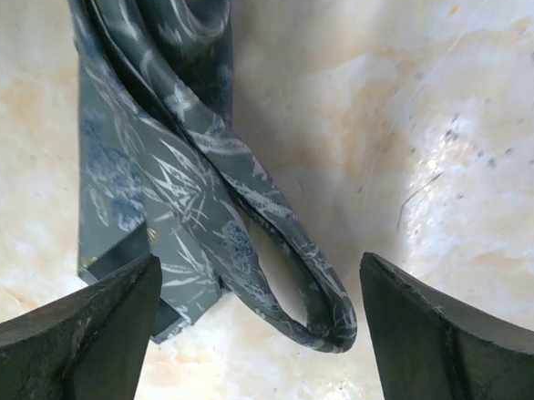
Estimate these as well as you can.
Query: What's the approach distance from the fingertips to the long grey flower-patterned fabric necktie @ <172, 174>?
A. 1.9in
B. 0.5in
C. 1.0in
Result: C. 1.0in
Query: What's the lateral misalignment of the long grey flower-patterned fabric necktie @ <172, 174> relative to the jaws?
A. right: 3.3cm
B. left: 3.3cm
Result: B. left: 3.3cm
